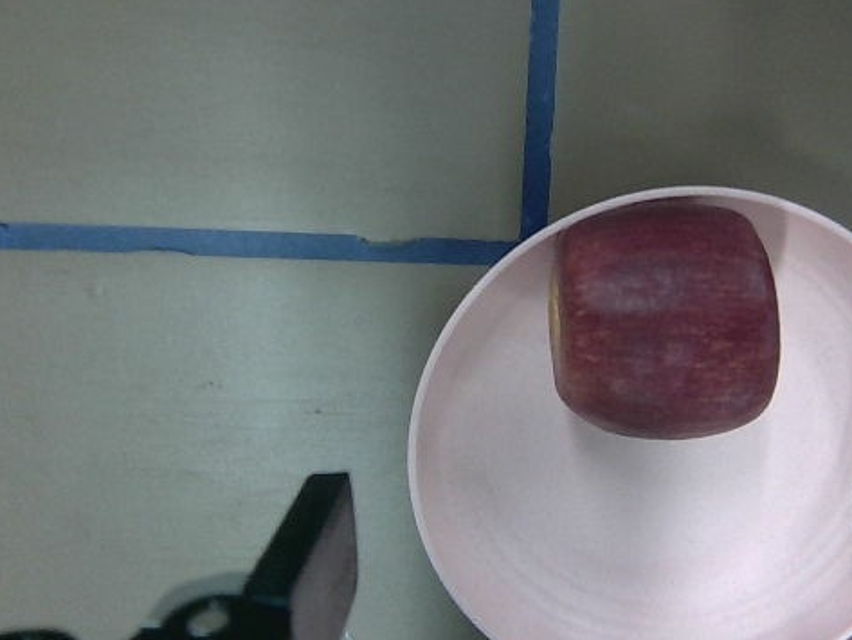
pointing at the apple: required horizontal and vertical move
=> right: 20 millimetres and up: 15 millimetres
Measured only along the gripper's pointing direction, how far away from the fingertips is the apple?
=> 79 millimetres
